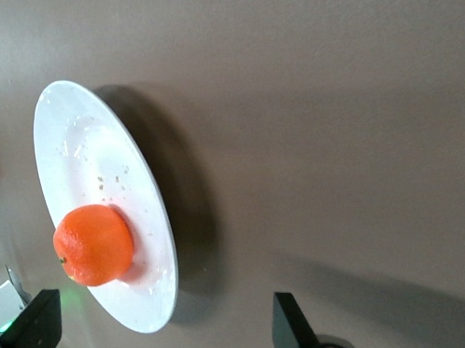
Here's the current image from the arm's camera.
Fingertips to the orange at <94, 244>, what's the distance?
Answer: About 15.4 cm.
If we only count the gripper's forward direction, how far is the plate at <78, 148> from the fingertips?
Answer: 19.2 cm forward.
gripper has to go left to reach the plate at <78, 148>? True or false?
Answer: True.
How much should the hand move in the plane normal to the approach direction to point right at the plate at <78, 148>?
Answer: 9.8 cm left, then 5.7 cm up.
